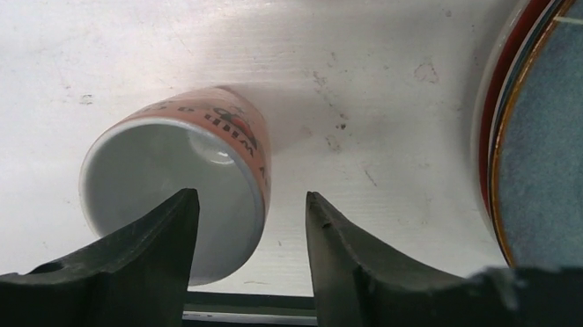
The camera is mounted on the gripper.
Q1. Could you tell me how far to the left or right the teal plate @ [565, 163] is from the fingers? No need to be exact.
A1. Right 13cm

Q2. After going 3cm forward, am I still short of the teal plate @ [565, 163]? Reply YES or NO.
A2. NO

